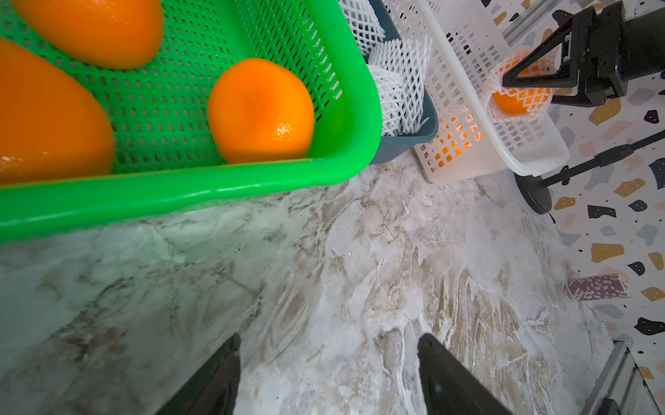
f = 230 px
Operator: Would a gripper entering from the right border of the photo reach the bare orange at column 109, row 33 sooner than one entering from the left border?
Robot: No.
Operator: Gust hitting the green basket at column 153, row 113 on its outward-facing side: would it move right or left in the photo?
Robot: Right.
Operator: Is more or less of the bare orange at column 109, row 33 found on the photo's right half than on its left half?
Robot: Less.
